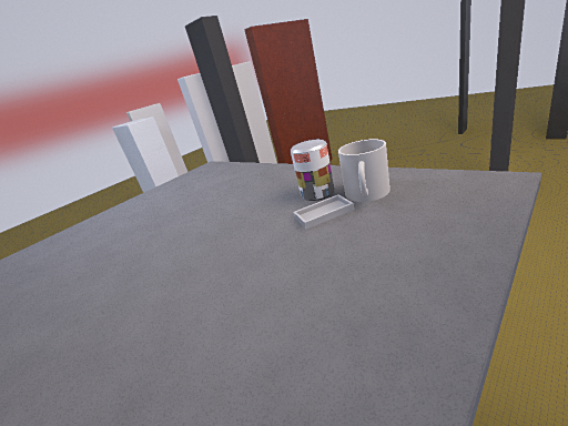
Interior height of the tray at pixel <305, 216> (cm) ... 0.9
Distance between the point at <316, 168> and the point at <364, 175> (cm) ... 10.9
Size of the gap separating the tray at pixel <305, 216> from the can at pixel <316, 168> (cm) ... 2.9
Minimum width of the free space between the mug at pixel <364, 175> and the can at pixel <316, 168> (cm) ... 2.5
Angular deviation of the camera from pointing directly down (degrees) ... 64
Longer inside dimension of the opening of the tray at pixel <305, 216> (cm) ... 9.0
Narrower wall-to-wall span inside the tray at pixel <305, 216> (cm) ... 4.6
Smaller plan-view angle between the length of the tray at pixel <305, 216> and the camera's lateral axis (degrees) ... 21
